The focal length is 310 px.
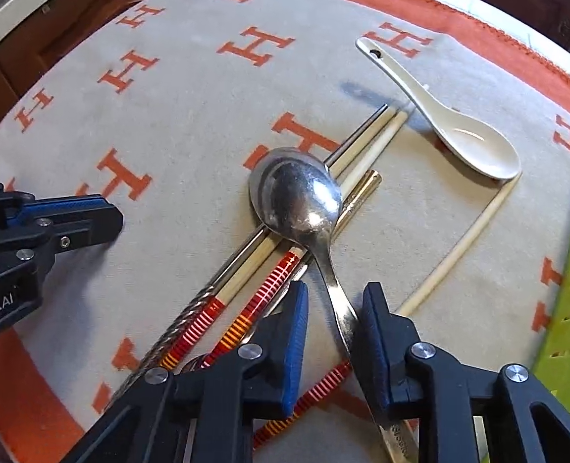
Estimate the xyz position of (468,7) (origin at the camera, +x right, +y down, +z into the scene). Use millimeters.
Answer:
(212, -276, 254)

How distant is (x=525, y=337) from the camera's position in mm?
113

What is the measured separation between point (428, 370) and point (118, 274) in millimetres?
140

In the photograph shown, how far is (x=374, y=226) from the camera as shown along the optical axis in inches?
5.59

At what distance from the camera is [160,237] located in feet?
0.479

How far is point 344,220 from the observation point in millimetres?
142

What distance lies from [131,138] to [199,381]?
0.520 feet

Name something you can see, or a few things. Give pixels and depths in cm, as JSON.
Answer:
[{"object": "white ceramic spoon", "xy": [471, 143], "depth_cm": 15.2}, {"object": "metal spoon", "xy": [294, 199], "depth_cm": 13.4}]

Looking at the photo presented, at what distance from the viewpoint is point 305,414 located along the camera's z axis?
0.364ft

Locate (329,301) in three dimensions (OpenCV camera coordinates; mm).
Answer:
(19, 30, 129)

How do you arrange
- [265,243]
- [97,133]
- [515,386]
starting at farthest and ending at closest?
1. [97,133]
2. [265,243]
3. [515,386]

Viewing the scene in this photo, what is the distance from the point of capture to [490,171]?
0.465 feet

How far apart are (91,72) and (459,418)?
0.325 m

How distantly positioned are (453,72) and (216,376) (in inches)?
9.59

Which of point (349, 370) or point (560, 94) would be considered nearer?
point (349, 370)

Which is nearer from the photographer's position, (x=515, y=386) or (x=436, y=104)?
(x=515, y=386)

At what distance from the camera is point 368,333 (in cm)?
9.1

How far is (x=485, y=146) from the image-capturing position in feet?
0.494
